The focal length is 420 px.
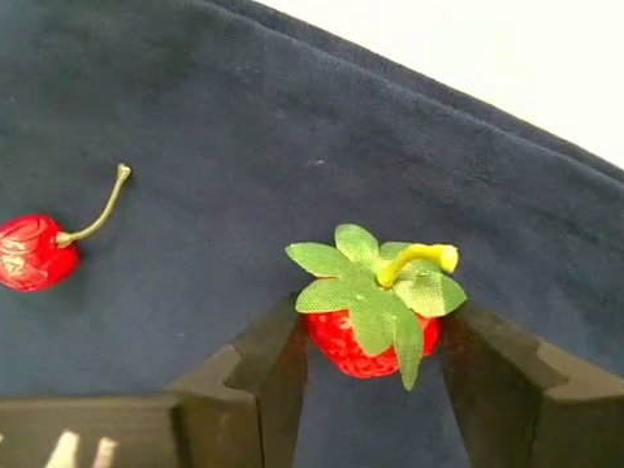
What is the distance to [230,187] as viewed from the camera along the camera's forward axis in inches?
4.48

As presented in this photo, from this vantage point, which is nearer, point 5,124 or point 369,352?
point 369,352

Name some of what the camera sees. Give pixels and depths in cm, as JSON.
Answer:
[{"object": "navy cloth", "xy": [239, 144], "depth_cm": 10.8}, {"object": "cherry", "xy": [27, 251], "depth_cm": 12.7}, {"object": "strawberry", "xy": [371, 341], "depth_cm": 8.9}]

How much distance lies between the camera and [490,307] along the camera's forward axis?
10.6cm

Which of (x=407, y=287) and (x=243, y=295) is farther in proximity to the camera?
(x=243, y=295)

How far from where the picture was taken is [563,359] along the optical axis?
6.5 centimetres

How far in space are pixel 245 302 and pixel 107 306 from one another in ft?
0.168

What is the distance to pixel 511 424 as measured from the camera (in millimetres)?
65

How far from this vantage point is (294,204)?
0.110 meters

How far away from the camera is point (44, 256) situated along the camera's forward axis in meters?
0.129

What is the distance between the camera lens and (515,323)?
10.6 centimetres

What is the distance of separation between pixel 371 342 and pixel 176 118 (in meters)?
0.074

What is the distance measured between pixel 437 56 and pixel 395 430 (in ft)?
0.325

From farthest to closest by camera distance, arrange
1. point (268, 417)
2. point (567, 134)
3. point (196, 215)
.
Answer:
point (196, 215) → point (567, 134) → point (268, 417)

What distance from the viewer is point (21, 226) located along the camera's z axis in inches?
5.08

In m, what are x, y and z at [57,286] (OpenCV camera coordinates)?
(-0.086, 0.018, 0.147)

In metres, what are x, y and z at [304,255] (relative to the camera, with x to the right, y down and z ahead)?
(-0.002, 0.005, 0.102)

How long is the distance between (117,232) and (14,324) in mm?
64
